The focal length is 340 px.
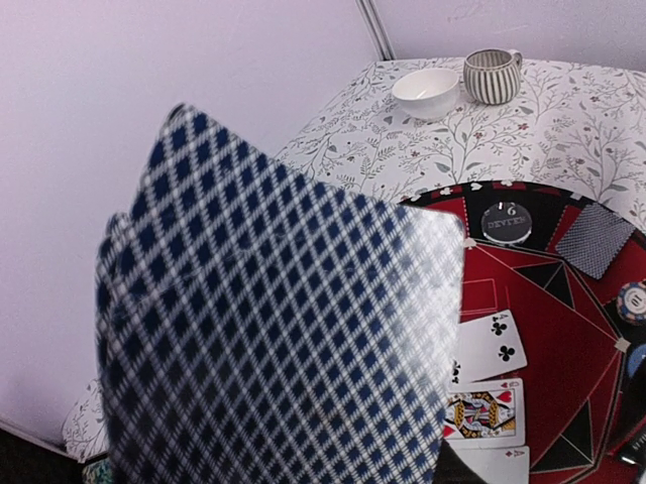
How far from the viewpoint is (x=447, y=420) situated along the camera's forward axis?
0.26 m

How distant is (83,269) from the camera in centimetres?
46.1

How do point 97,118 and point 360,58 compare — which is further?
point 360,58

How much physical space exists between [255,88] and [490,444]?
661 millimetres

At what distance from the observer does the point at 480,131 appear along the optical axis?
1.585 feet

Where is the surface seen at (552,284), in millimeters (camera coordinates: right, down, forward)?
(233, 47, 289)

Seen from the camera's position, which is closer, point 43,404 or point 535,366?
point 535,366

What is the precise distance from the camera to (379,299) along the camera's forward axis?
58 millimetres

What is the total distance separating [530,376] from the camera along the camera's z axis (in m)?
0.25

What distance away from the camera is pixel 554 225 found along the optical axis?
0.33 metres

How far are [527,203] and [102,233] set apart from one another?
1.998 ft

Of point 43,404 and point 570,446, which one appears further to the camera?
point 43,404

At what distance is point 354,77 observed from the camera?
2.646 ft

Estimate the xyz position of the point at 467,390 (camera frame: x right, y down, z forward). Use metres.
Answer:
(0.131, 0.136, 0.266)

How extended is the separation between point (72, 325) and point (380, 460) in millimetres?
594

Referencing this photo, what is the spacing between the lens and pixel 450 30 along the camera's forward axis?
69.0 cm

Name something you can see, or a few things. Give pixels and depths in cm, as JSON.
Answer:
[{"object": "dealer button", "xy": [507, 222], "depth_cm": 35.6}]

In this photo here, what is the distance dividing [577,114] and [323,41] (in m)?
0.56
